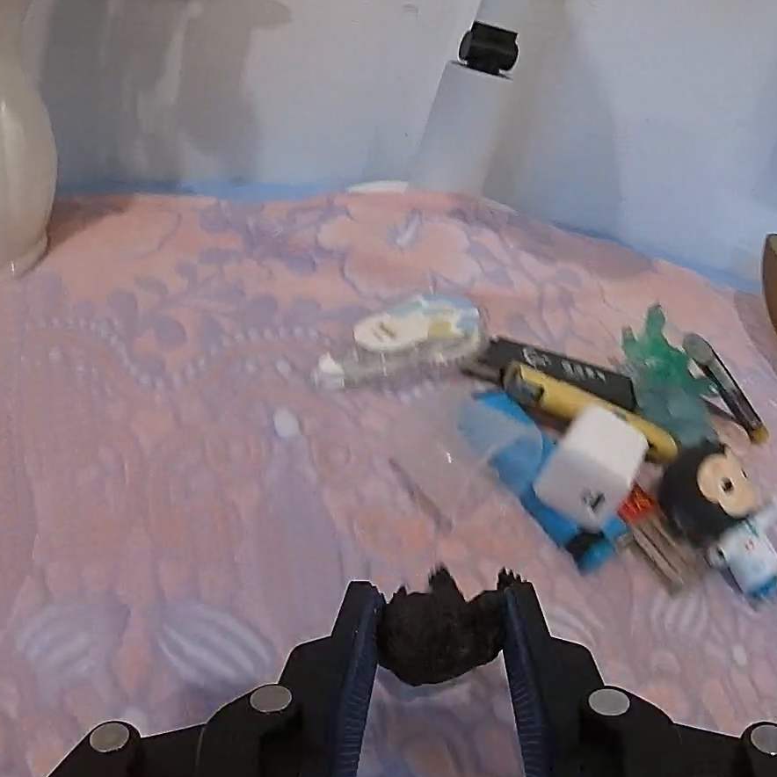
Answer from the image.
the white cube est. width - 2.6 cm
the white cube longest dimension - 3.7 cm
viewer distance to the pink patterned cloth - 14.2 cm
